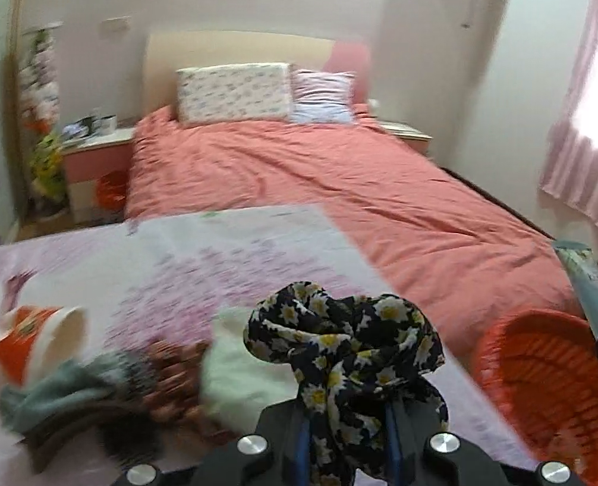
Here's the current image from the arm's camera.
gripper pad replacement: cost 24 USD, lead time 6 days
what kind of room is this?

It's a bedroom.

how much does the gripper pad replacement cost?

It costs 24 USD.

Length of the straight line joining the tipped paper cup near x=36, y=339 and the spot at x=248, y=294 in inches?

8.3 inches

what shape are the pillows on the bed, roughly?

roughly rectangular

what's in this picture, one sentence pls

A gripper holds a dark flower-print piece of fabric over a table with some cloth items and a tipped cup, with a made bed behind it.

